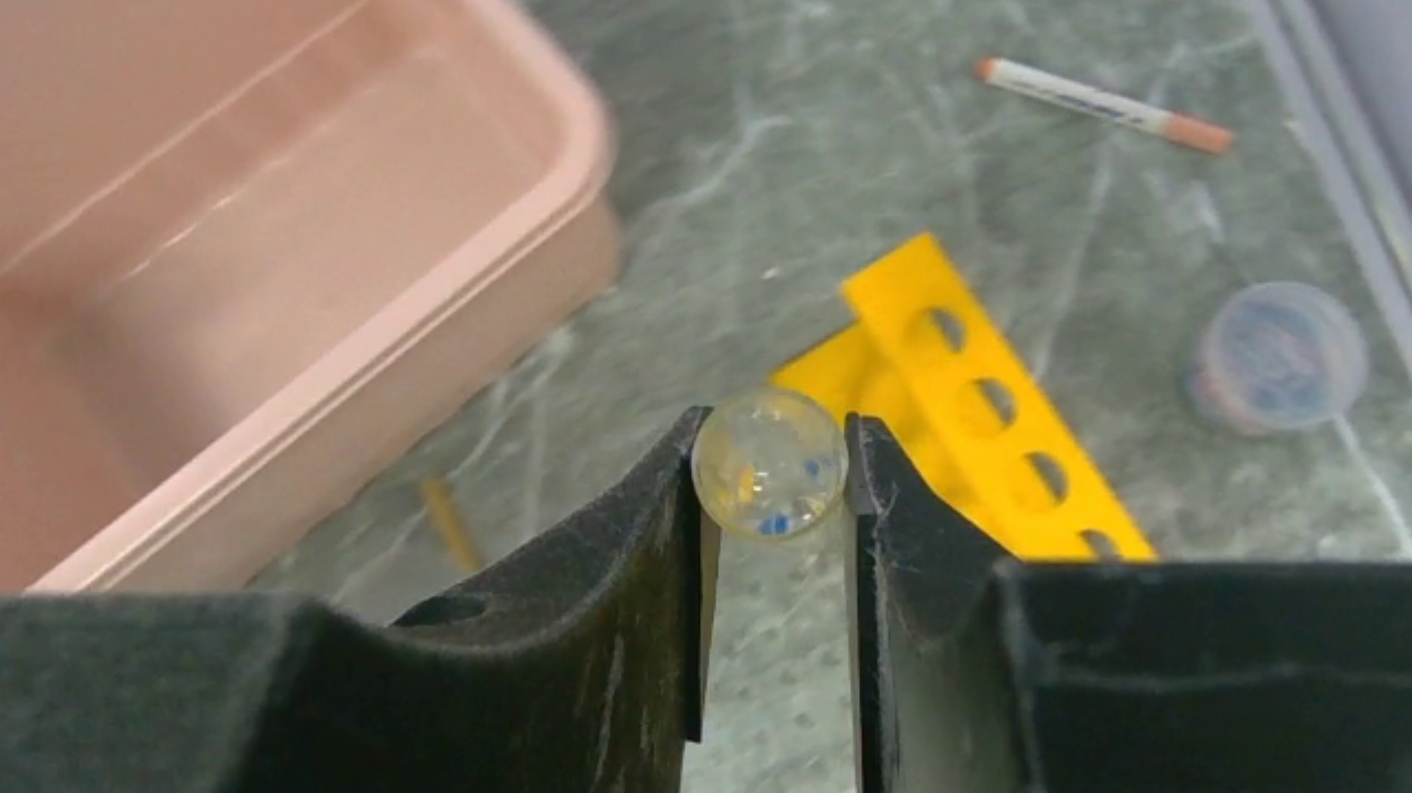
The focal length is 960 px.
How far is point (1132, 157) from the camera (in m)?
0.459
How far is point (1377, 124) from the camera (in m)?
0.480
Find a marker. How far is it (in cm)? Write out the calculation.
Pixel: (1099, 104)
Edges: (978, 65), (1229, 145)
Size in the image = sqrt((1229 - 978)^2 + (145 - 65)^2) = 263 px
Actual size: about 12.4 cm
Distance from the camera = focal length * actual size / size in the image = 960 * 12.4 / 263 = 45.3 cm
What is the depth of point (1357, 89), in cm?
48.5
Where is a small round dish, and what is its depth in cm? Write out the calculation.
Pixel: (1276, 358)
Edges: (1194, 357), (1366, 357)
Size in the image = 1366 - 1194 = 172 px
Actual size: about 6.6 cm
Distance from the camera = focal length * actual size / size in the image = 960 * 6.6 / 172 = 36.8 cm
